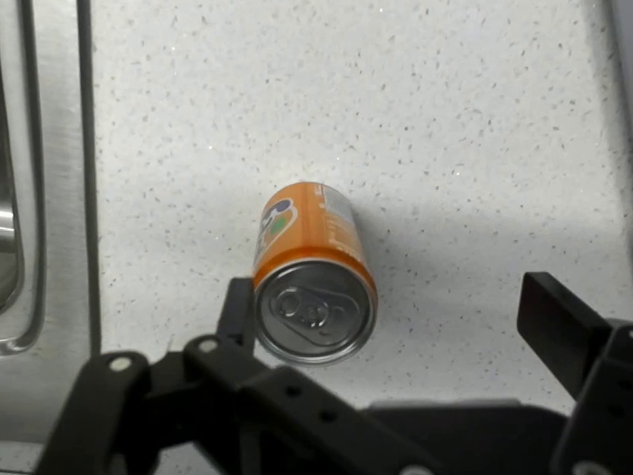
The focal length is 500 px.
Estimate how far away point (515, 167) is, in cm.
29.0
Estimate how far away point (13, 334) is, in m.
0.341
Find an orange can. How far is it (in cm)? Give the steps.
Location: (312, 273)
Endpoints: (254, 277), (368, 269)
Size in the image = √((368 − 254)² + (277 − 269)²) = 114 px
Physical size ≈ 4.8 cm
Distance = focal length × physical size ÷ size in the image = 500 × 4.8 ÷ 114 = 21.1 cm
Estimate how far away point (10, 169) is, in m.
0.297
